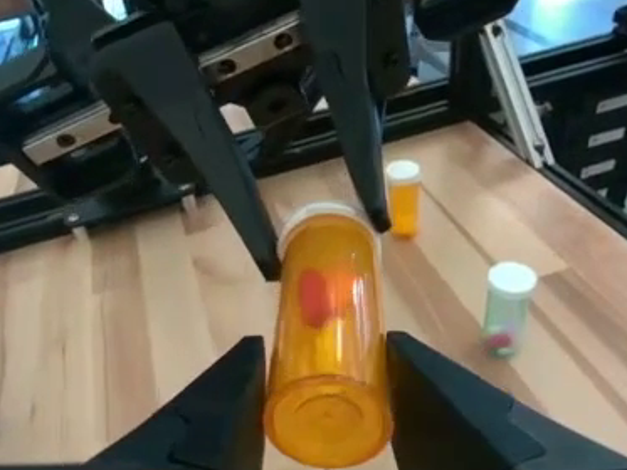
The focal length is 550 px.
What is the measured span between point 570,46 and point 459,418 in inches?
27.12

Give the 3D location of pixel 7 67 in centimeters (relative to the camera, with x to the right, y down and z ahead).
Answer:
(-9.6, -5.3, 16.6)

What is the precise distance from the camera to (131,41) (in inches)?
5.89

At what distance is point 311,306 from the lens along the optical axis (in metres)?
0.105

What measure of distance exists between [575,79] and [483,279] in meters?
0.319

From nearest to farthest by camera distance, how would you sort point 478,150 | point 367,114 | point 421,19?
point 367,114 → point 421,19 → point 478,150

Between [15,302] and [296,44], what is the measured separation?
38.4 centimetres

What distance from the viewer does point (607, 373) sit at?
1.107 ft

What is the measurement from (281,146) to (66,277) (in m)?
0.241

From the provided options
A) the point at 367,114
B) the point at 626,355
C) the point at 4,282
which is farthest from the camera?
the point at 4,282

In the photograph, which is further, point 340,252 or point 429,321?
point 429,321

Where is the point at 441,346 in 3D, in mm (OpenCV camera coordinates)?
(84, 75, 366)

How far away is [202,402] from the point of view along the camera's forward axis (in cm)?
7.3

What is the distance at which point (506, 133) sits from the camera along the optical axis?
565 mm

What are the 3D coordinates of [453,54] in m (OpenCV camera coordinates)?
(0.138, -0.180, 0.566)

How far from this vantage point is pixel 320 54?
149 millimetres

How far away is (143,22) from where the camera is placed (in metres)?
0.161

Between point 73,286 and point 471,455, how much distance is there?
17.77 inches

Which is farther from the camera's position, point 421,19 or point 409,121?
point 409,121

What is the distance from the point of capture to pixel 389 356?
0.098 metres

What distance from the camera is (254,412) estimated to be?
0.081 m

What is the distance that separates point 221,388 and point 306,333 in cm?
2.4

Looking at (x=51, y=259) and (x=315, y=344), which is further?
(x=51, y=259)
